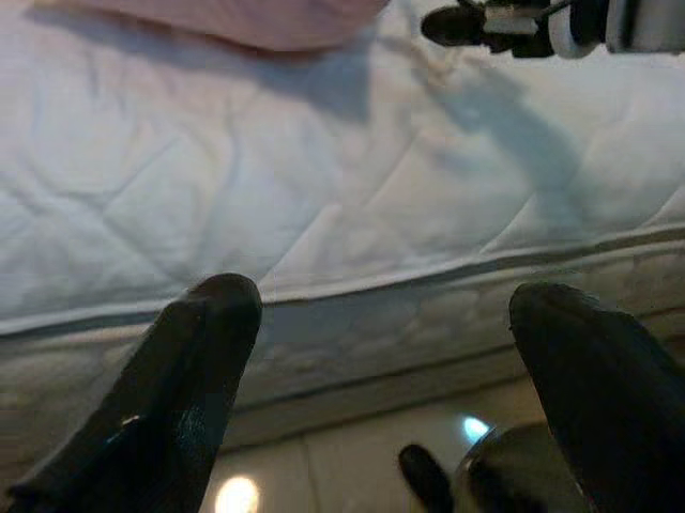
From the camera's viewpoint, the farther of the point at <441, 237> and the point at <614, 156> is the point at <614, 156>.
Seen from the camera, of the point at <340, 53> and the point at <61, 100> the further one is the point at <340, 53>.
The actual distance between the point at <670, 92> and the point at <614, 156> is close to 13.2 cm.
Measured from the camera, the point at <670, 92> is 47.1 cm away.
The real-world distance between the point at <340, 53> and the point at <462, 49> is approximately 13.2 cm.
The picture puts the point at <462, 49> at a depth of 43.2 cm.
